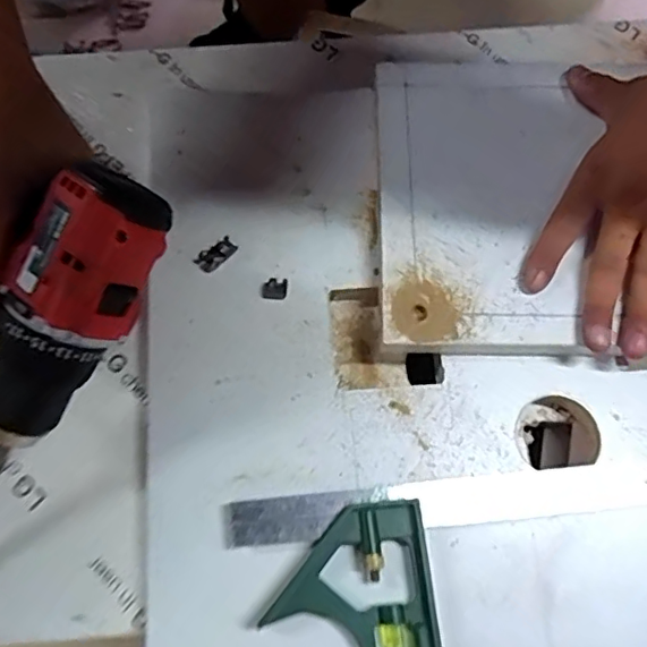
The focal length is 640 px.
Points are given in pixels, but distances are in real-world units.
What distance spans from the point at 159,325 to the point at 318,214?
127 millimetres

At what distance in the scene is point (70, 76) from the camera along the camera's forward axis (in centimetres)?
46.9

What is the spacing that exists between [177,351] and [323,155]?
16.6 centimetres

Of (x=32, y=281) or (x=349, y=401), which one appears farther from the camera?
(x=349, y=401)

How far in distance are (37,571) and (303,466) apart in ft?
0.541

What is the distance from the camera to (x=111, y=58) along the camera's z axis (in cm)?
48.1

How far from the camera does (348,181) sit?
17.06 inches

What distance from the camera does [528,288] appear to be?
39.0 centimetres

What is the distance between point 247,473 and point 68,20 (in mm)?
629

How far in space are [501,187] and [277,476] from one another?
23.3 centimetres

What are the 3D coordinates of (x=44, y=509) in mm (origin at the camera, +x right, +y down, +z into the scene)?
(-167, 111, 373)

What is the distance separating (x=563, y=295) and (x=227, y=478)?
0.750 feet

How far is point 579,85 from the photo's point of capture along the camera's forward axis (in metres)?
0.432

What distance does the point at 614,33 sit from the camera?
502mm

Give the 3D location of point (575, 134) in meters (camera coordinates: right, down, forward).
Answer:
(0.165, -0.124, 0.430)

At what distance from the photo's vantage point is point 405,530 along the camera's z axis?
0.350 meters

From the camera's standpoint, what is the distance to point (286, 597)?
33.1 cm

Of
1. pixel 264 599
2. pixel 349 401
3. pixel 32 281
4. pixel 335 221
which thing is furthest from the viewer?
pixel 335 221

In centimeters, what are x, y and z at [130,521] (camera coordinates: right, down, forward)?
(-11.5, 11.9, 37.4)

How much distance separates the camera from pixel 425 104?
43.5cm

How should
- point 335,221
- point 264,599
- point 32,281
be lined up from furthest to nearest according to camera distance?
1. point 335,221
2. point 264,599
3. point 32,281

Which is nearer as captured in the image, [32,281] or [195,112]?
[32,281]
